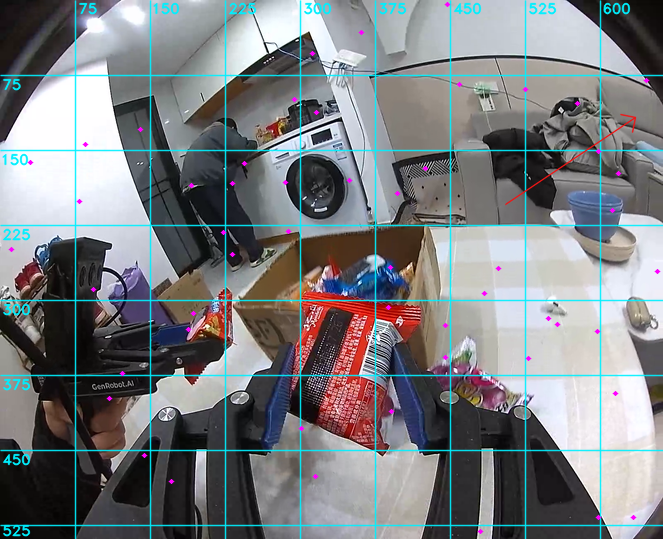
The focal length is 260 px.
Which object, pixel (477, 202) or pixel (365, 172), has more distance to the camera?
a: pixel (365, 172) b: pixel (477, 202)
a: pixel (365, 172)
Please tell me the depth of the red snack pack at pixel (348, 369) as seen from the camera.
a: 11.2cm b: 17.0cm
a: 11.2cm
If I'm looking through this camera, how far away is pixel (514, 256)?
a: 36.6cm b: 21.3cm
a: 36.6cm
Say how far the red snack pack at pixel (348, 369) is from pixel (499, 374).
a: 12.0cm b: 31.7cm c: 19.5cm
c: 19.5cm
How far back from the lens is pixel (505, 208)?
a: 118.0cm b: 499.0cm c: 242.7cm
a: 118.0cm
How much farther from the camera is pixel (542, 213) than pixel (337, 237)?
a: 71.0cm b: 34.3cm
a: 71.0cm
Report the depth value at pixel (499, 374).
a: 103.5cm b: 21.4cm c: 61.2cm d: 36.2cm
b: 21.4cm
